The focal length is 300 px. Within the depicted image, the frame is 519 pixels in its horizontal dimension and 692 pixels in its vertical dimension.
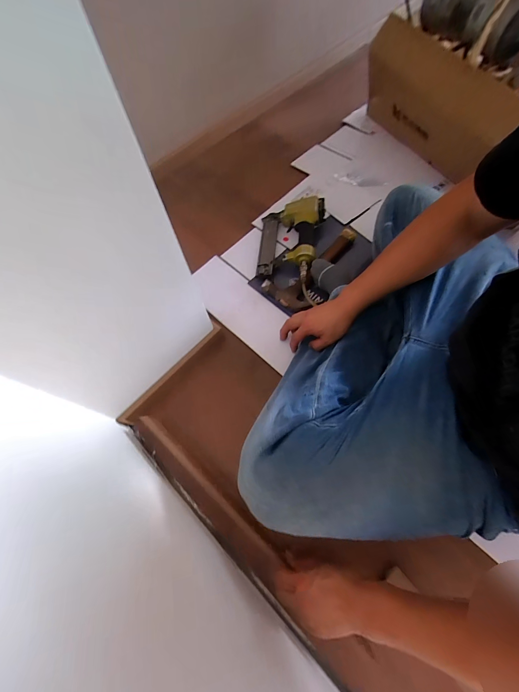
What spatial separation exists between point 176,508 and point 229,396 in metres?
0.231

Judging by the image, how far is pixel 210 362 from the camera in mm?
660

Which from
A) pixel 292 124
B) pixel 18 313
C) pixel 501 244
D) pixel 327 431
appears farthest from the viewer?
pixel 292 124

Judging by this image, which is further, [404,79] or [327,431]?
[404,79]

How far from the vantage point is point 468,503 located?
398 mm

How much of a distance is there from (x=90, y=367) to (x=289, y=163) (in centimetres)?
86.0

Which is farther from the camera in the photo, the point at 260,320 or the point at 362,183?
the point at 362,183

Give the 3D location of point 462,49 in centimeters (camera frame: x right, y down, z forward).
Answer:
(52.3, -76.5, 77.3)

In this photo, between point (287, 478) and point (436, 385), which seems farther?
point (436, 385)

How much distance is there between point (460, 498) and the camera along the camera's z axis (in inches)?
15.70

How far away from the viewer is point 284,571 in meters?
0.444

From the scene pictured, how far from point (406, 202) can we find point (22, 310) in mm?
730

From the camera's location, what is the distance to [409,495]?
393 mm

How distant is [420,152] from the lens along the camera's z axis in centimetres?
88.8

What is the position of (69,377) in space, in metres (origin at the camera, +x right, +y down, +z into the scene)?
(-0.345, 0.057, 0.544)

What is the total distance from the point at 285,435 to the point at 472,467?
0.260 metres

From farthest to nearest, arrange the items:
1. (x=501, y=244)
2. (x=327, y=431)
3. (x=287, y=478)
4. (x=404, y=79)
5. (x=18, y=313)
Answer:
1. (x=404, y=79)
2. (x=501, y=244)
3. (x=18, y=313)
4. (x=327, y=431)
5. (x=287, y=478)

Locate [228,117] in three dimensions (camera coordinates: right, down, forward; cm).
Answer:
(-11.0, -80.3, 105.3)

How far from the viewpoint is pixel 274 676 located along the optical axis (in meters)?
0.403

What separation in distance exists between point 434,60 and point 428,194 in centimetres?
74.0

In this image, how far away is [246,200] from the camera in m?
0.945

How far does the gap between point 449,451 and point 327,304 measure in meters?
0.326

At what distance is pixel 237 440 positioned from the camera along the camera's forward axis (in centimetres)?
63.2
